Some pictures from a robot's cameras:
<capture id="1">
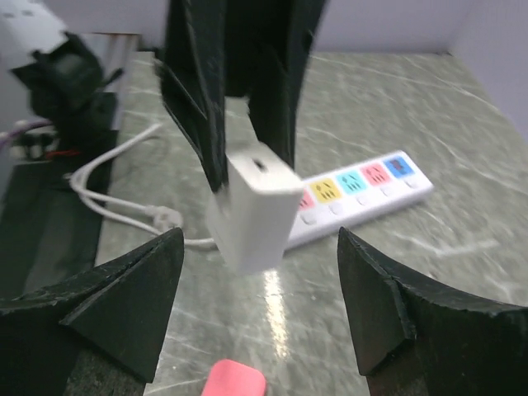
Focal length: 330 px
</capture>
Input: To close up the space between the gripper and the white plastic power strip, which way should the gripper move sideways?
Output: Right
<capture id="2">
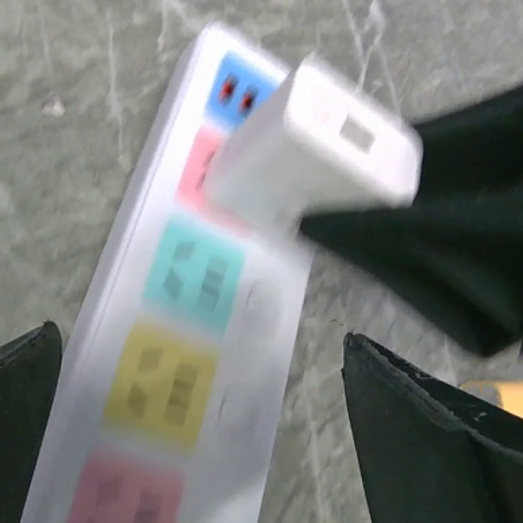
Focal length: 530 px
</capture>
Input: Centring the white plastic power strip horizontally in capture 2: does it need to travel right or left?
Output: Right
